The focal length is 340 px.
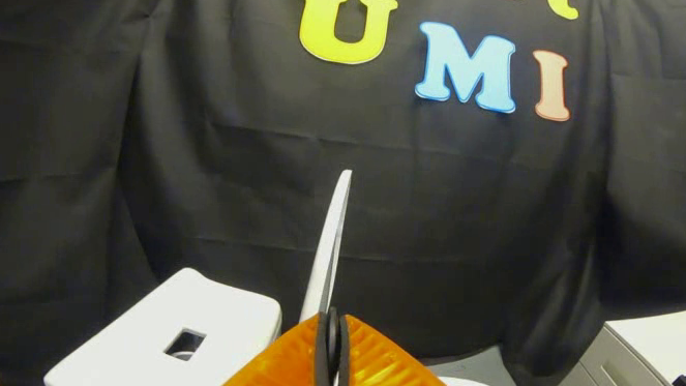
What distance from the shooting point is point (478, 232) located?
1113 millimetres

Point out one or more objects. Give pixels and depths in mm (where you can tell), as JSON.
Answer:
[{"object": "white cabinet", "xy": [651, 379]}, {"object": "white toilet tank", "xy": [155, 364], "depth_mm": 281}, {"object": "black cloth wall", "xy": [248, 141], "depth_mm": 1013}, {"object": "toilet lid", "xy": [332, 244]}]

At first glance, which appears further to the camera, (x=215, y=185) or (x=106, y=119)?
(x=215, y=185)

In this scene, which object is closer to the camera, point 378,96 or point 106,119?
point 106,119

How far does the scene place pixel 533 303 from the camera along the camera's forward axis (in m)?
1.229

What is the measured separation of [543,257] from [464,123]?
0.709 m

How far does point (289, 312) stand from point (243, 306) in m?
0.693

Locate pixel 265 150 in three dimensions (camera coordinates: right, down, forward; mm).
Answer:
(-240, -149, 1023)

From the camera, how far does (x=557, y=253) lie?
3.862ft

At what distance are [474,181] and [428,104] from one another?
334 mm

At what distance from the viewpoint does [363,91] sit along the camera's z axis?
1.030 meters

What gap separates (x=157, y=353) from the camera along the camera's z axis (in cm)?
30.0

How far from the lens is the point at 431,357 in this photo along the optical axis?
1.247 m

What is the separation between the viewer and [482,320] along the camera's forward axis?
1.208m

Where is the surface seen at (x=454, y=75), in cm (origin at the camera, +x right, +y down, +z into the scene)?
(38.2, -45.6, 104.5)

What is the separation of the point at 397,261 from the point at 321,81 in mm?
714

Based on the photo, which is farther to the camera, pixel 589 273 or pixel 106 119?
pixel 589 273

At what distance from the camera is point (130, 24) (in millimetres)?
787
